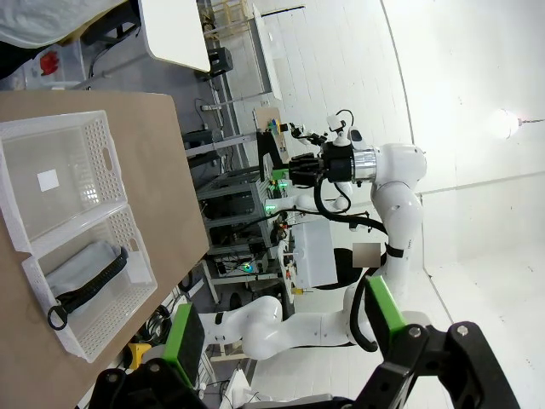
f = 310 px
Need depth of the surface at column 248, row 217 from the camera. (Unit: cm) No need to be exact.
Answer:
237
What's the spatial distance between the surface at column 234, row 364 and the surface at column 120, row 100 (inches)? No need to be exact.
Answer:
105
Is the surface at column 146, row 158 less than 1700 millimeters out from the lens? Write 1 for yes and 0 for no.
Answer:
1
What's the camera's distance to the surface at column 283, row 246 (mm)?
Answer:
2524
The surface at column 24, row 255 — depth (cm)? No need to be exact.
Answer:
42
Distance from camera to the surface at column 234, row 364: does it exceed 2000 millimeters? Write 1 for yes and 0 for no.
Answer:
1
